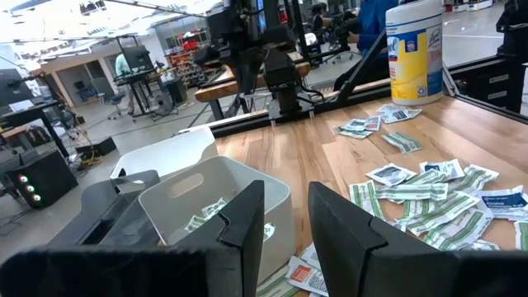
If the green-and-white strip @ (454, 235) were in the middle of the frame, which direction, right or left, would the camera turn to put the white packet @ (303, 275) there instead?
left
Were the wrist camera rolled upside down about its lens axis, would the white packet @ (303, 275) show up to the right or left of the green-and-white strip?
right
